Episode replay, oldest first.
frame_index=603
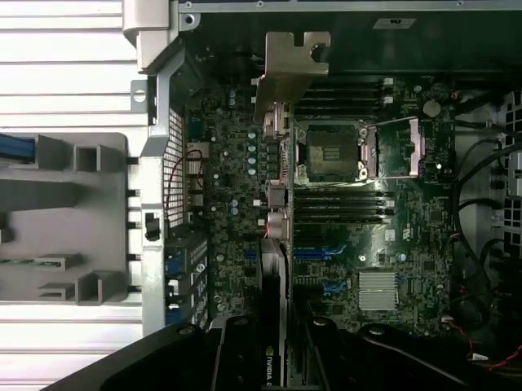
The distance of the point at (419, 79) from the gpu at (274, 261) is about 33.4 cm.
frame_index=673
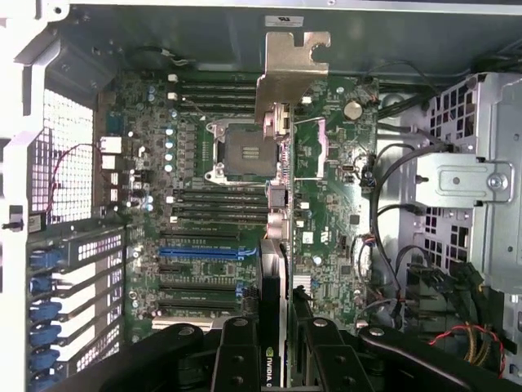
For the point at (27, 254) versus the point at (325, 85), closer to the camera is the point at (27, 254).
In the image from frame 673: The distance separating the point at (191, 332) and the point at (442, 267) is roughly 32.1 cm.
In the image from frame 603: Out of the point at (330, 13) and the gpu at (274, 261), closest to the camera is the gpu at (274, 261).
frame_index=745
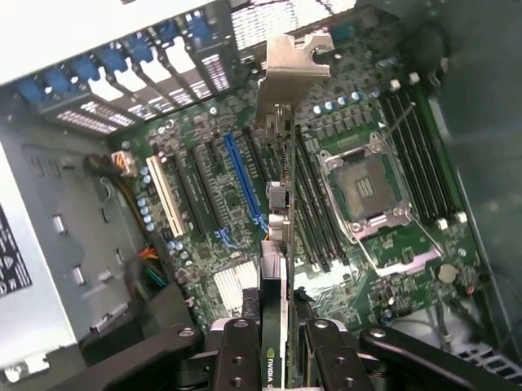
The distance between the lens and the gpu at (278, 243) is 15.0 cm.
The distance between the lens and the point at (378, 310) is 34.1 cm.
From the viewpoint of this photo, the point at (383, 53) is 33.1 cm away.
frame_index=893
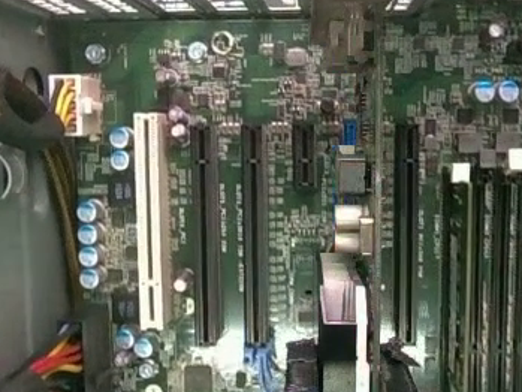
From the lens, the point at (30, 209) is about 23.3 cm away.
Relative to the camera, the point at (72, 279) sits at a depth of 25.8 cm.
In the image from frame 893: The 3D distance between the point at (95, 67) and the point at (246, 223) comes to 8.9 cm.
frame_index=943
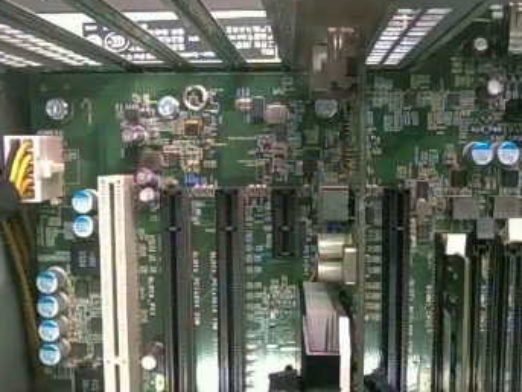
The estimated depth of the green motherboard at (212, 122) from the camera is 22.6 cm.
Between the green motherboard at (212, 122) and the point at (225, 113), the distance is 0.6 cm.
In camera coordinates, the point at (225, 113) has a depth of 22.5 cm.
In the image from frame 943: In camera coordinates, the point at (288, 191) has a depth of 21.9 cm.
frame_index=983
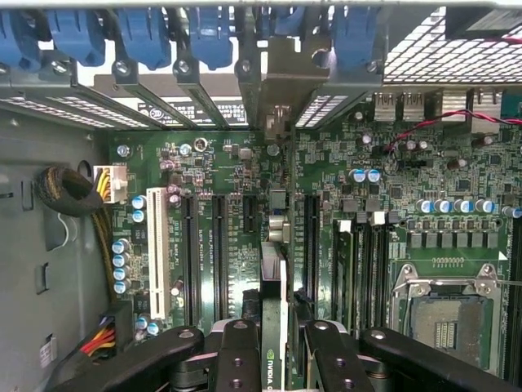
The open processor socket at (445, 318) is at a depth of 22.3 cm.
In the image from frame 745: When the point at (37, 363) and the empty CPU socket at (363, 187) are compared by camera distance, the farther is the empty CPU socket at (363, 187).
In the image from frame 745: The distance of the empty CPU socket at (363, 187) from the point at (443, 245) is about 10.5 cm.
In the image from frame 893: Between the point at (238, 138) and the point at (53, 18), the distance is 8.7 cm.
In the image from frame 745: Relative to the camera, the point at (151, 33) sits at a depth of 22.0 cm.
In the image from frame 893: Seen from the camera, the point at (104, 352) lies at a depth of 24.8 cm.
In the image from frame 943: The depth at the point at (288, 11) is 13.5 cm.
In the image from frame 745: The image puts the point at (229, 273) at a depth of 33.7 cm.
